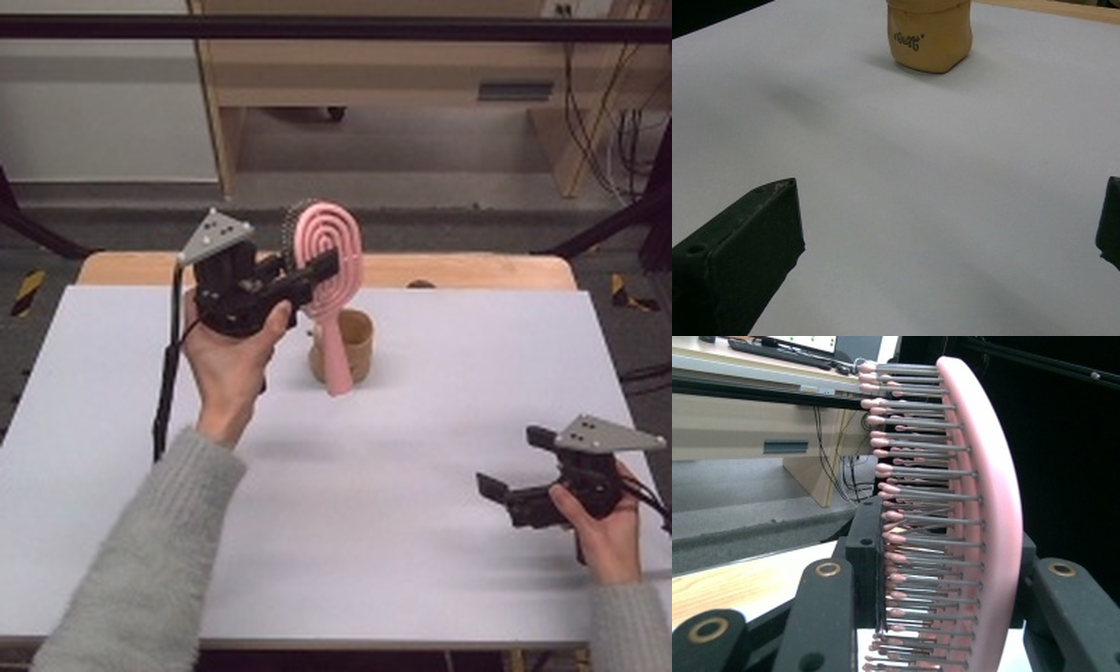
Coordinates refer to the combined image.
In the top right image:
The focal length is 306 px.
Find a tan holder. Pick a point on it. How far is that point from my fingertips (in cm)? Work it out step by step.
Where the fingertips would meet: at (945, 185), depth ≈ 11.2 cm
Tan holder: at (929, 35), depth ≈ 27.0 cm
Ahead = object depth - fingertip depth = 27.0 - 11.2 = 15.8 cm
Right of the fingertips ≈ -0.2 cm
Down from the fingertips ≈ -12.4 cm
Distance = √(ahead² + right² + down²) = √(15.8² + (-0.2)² + (-12.4)²) = 20.1 cm
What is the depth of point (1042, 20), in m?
0.350
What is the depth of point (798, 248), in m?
0.087
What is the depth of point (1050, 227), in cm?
16.6
